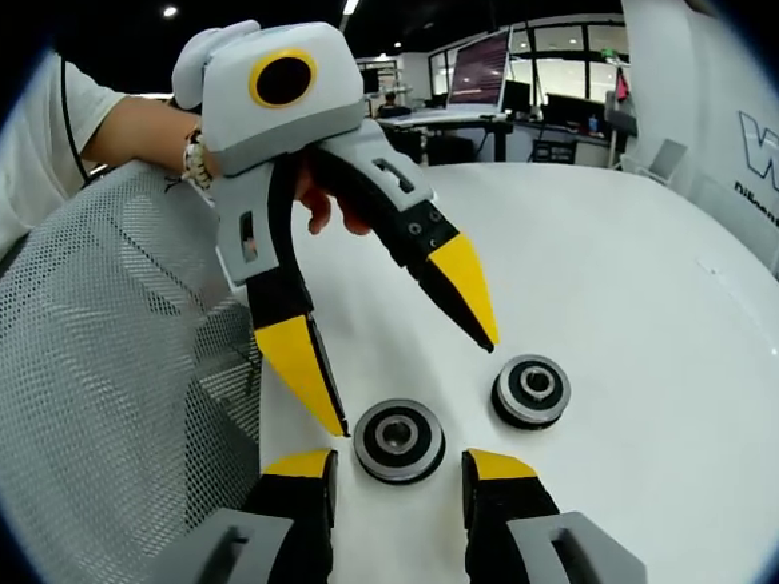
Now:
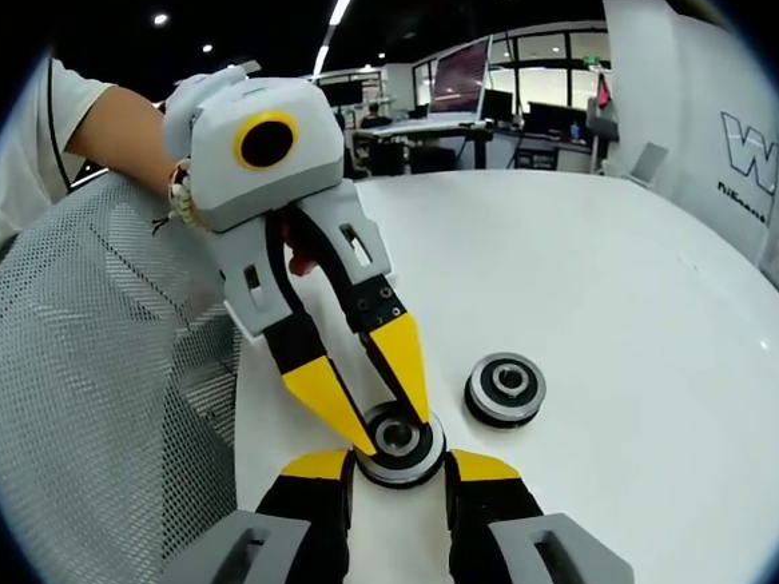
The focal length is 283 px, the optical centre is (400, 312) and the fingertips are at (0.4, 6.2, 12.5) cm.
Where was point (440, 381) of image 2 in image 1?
[468, 381]
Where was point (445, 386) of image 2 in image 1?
[473, 387]
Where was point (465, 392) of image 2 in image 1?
[492, 393]
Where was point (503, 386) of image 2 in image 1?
[530, 389]
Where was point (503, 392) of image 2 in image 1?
[530, 394]
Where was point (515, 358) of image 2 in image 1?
[541, 361]
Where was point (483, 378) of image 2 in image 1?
[511, 380]
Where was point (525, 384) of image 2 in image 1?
[551, 387]
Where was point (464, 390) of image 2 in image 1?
[491, 391]
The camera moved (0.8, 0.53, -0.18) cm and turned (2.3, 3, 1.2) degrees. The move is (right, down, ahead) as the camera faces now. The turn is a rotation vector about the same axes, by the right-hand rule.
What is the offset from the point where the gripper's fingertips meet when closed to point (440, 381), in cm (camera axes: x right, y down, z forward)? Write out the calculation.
Match in image 1: (468, 381)
Lens distortion: too large to triangulate
Depth ≈ 16.3 cm
Right of the camera = (x - centre x) × depth / focal length = (440 - 400) × 16.3 / 283 = 2.3 cm
Down from the camera = (y - centre y) × depth / focal length = (381 - 312) × 16.3 / 283 = 4.0 cm
Offset = (right, down, depth) - fingertips = (2.3, 4.0, 16.3) - (0.4, 6.2, 12.5) = (1.9, -2.2, 3.8) cm
Is that point where the fingertips would close? no
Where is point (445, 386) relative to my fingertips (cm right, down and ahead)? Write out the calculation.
Match in image 1: (473, 387)
Lens distortion: too large to triangulate
Depth ≈ 16.0 cm
Right of the camera ≈ 2.6 cm
Down from the camera ≈ 4.4 cm
Offset = (right, down, depth) - fingertips = (2.6, 4.4, 16.0) - (0.4, 6.2, 12.5) = (2.2, -1.8, 3.5) cm
Is that point where the fingertips would close? no
